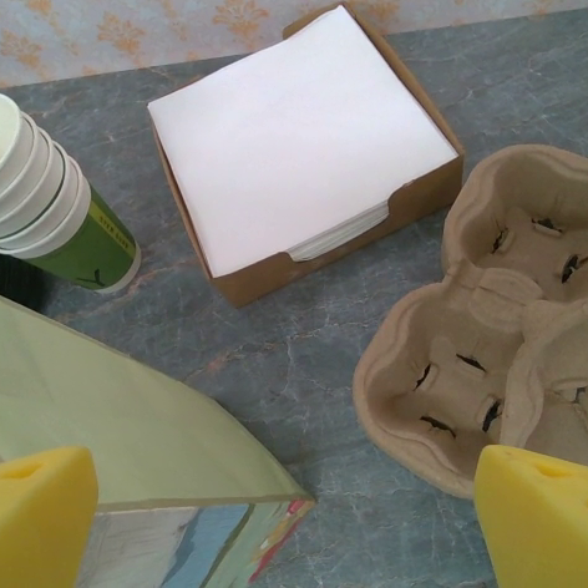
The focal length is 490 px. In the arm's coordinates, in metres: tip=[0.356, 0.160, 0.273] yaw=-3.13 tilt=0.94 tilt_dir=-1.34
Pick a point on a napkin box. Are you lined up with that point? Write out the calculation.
Napkin box: at (422, 196)
Where the gripper would land if lowered vertically: (395, 504)
Error right in the picture ≈ 0.044 m
Error up in the picture ≈ 0.207 m
Picture right, in the arm's axes = (cos(yaw), sin(yaw)) = (cos(-3.13), sin(-3.13)) = (-1.000, -0.012)
Picture up, in the arm's axes = (-sin(yaw), cos(yaw)) = (0.012, -1.000)
Move = error right × picture right + error up × picture up = 0.044 × (-1.000, -0.012) + 0.207 × (0.012, -1.000) = (-0.042, -0.208) m
Goal = tip + move = (0.356, 0.160) + (-0.042, -0.208) = (0.314, -0.048) m
Distance to move = √((-0.042)² + (-0.208)²) = 0.212 m
Lined up (within 0.02 m)? 0.212 ≥ 0.02, so no
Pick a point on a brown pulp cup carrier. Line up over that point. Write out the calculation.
Brown pulp cup carrier: at (547, 223)
Where the gripper would land if lowered vertically: (395, 504)
Error right in the picture ≈ 0.121 m
Error up in the picture ≈ 0.168 m
Picture right, in the arm's axes = (cos(yaw), sin(yaw)) = (cos(-3.13), sin(-3.13)) = (-1.000, -0.012)
Picture up, in the arm's axes = (-sin(yaw), cos(yaw)) = (0.012, -1.000)
Move = error right × picture right + error up × picture up = 0.121 × (-1.000, -0.012) + 0.168 × (0.012, -1.000) = (-0.119, -0.169) m
Goal = tip + move = (0.356, 0.160) + (-0.119, -0.169) = (0.237, -0.009) m
Distance to move = √((-0.119)² + (-0.169)²) = 0.207 m
Lined up before the move (within 0.02 m)? 0.207 ≥ 0.02, so no
